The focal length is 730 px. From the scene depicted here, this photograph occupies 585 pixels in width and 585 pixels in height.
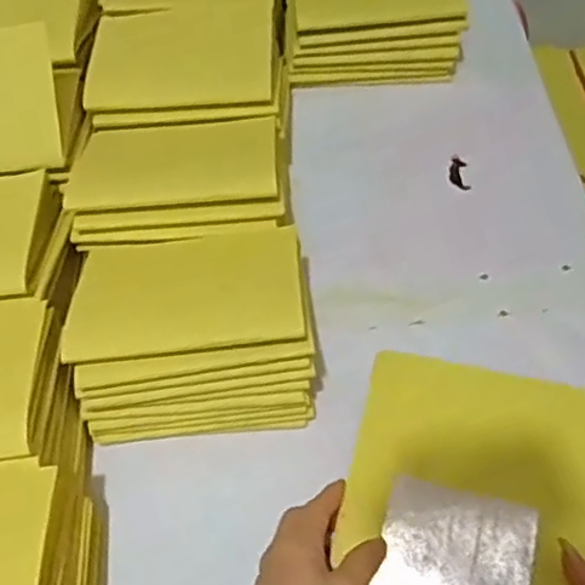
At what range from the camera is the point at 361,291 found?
629 mm

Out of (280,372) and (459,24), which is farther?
(459,24)

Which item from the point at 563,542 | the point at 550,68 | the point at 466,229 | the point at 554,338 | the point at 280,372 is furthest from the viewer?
the point at 550,68

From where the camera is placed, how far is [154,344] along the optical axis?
0.486 m

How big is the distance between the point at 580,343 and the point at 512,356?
60 millimetres

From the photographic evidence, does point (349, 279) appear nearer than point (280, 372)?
No

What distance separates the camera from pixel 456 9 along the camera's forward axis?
0.707 metres

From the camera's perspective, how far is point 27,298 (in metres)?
0.498

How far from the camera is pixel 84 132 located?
613mm

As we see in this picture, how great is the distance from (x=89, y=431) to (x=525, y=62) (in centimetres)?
56.6

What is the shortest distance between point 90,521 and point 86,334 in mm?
122

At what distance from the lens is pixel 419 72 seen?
74.6 cm

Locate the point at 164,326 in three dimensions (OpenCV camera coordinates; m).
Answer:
(-0.087, 0.023, 0.490)

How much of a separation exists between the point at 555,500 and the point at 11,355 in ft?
1.170

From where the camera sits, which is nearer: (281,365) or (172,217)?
(281,365)

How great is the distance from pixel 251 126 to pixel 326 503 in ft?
1.019

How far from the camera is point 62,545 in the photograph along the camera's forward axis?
1.415 feet

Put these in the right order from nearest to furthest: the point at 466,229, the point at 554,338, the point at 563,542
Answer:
the point at 563,542
the point at 554,338
the point at 466,229

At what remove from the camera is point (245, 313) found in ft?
1.592

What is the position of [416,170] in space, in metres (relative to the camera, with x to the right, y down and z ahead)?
(0.118, -0.117, 0.702)

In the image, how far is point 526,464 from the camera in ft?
1.529

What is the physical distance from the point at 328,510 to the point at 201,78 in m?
0.385

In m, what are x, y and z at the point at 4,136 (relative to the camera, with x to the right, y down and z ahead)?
(-0.226, -0.123, 0.558)
